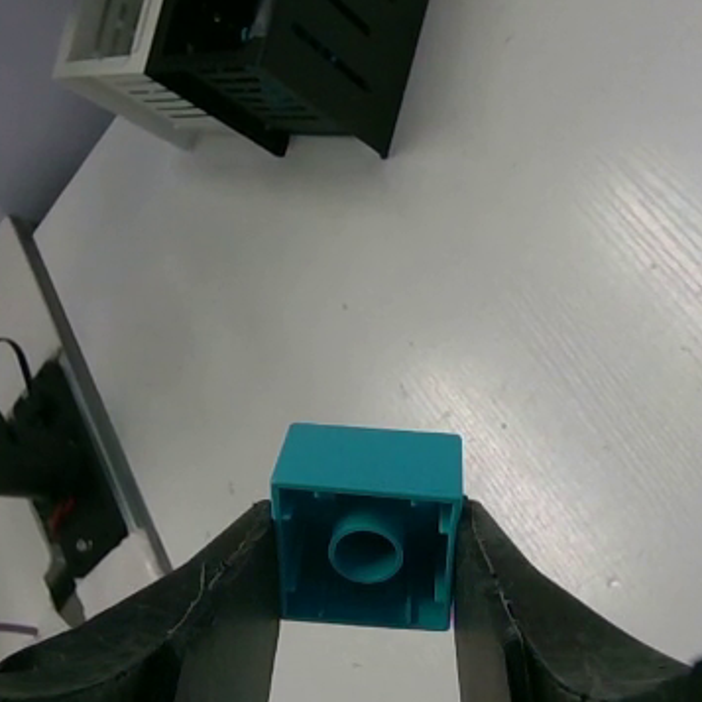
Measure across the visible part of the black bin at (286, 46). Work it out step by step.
Real size ≈ 16.9 cm
Opposite edges: (154, 50), (412, 55)
Apparent size = √((412 - 154)² + (55 - 50)²) = 258 px
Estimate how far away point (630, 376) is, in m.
0.418
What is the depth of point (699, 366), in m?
0.399
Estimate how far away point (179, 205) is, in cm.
65.3
